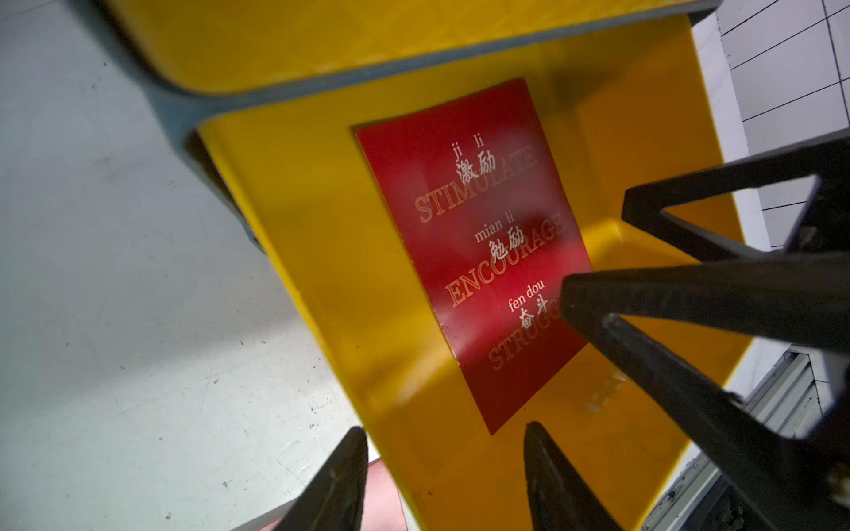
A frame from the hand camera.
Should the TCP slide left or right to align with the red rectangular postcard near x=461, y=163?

right

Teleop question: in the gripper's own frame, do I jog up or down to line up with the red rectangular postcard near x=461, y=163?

up

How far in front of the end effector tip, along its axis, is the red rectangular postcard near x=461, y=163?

roughly 8.3 centimeters

